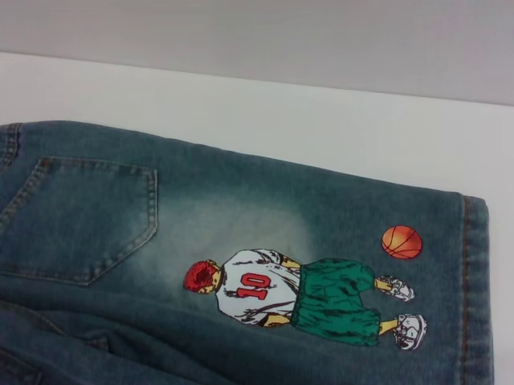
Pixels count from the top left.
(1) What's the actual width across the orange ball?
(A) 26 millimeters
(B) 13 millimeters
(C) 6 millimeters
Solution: (A) 26 millimeters
